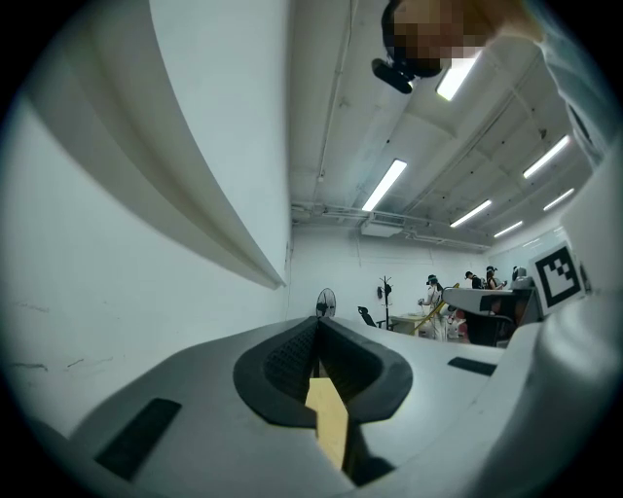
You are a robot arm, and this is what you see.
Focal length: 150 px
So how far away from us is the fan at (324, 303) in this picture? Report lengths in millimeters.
The estimated depth of the fan at (324, 303) from the camera is 2971 millimeters.
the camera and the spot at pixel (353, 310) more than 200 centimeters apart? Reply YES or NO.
YES
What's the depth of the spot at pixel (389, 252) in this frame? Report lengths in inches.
In this image, the depth of the spot at pixel (389, 252) is roughly 154.6 inches.
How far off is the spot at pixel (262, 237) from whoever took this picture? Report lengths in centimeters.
The distance between the lens and the spot at pixel (262, 237) is 90.5 centimeters.
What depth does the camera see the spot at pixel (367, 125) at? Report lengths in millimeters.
The range from the camera to the spot at pixel (367, 125) is 1556 millimeters.
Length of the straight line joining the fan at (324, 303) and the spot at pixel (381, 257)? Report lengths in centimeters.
In the real scene, the fan at (324, 303) and the spot at pixel (381, 257) are separated by 206.8 centimeters, point to point.
